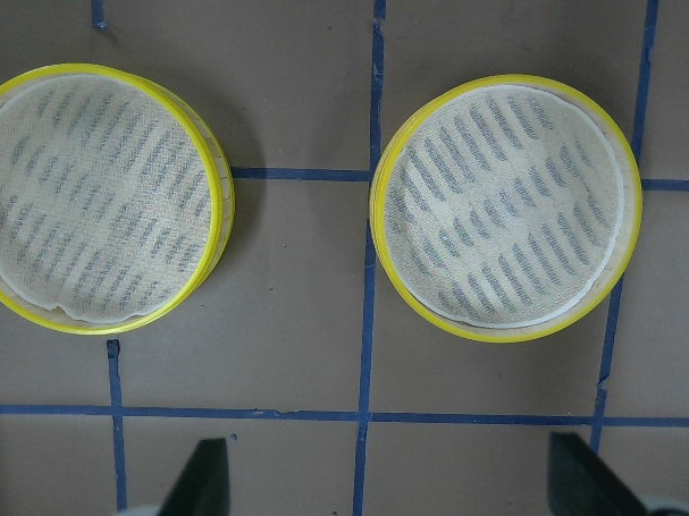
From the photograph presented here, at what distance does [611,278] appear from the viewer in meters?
0.445

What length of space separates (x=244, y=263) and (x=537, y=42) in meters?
0.328

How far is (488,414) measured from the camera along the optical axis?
0.528 m

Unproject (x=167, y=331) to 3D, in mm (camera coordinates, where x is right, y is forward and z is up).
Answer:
(-170, 508, -71)

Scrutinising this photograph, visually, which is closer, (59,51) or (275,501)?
(59,51)

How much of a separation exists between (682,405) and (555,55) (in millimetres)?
367

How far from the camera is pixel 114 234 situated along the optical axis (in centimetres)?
46.1

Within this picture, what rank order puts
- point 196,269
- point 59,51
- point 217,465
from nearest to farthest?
point 217,465 < point 196,269 < point 59,51

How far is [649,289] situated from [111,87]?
51.8 cm

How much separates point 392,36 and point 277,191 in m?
0.168

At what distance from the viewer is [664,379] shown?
0.522m

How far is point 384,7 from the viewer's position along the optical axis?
45.3 cm

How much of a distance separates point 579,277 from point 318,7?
0.331 m

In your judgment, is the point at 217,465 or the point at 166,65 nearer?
the point at 217,465

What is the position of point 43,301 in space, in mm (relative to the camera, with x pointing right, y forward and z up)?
(-261, 457, -37)

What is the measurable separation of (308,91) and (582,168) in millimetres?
249

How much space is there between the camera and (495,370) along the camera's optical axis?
20.46 inches

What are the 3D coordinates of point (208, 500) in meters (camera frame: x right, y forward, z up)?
(-0.032, 0.125, -0.057)

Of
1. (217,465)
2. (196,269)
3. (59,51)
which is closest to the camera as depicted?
(217,465)

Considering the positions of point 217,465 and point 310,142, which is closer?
point 217,465

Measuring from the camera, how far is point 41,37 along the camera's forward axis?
1.491ft

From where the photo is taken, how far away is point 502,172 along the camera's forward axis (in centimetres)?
45.9

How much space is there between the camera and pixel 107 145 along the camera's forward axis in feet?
1.464
